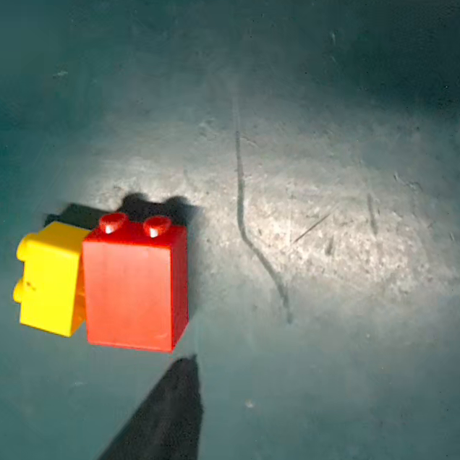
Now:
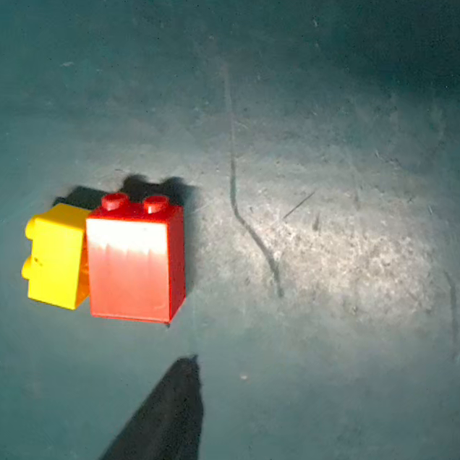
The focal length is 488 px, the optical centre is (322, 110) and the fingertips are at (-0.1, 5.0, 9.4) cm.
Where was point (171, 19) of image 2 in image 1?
[175, 29]
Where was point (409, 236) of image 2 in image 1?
[428, 263]
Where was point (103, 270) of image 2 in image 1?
[100, 294]
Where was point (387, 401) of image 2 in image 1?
[400, 433]
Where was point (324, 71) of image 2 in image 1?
[341, 88]
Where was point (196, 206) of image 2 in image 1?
[200, 227]
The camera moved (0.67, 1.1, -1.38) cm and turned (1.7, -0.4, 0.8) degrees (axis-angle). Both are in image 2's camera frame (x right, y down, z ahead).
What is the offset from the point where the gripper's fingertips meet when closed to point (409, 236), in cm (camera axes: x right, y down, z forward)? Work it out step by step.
Same point in image 1: (428, 263)
Lens distortion: small
Without the rotation = (428, 263) rotated by (-1.7, 0.4, -0.8) degrees = (435, 278)
Parallax in y = 278 - 236 = 42 px
Pixels from centre = 278 - 110 = 168 px
Depth = (focal length × move down - pixels from centre × move ahead) / parallax = (488 × 1.1 - 168 × (-1.38)) / 42 = (536.8 - (-231.84)) / 42 = 768.64 / 42 = 18.3 cm
Right of the camera ≈ 3.2 cm
Down from the camera ≈ 4.4 cm
Offset = (right, down, depth) - fingertips = (3.2, 4.4, 18.3) - (-0.1, 5.0, 9.4) = (3.3, -0.6, 8.9) cm
Between the fingers? no
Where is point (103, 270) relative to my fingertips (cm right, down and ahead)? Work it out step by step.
Same point in image 1: (100, 294)
Lens distortion: small
Without the rotation = (100, 294) rotated by (-1.7, 0.4, -0.8) degrees = (104, 313)
Parallax in y = 313 - 270 = 43 px
Pixels from centre = 313 - 110 = 203 px
Depth = (focal length × move down - pixels from centre × move ahead) / parallax = (488 × 1.1 - 203 × (-1.38)) / 43 = (536.8 - (-280.14)) / 43 = 816.94 / 43 = 19.0 cm
Right of the camera ≈ -8.6 cm
Down from the camera ≈ 5.8 cm
Offset = (right, down, depth) - fingertips = (-8.6, 5.8, 19.0) - (-0.1, 5.0, 9.4) = (-8.5, 0.8, 9.6) cm
Between the fingers? no
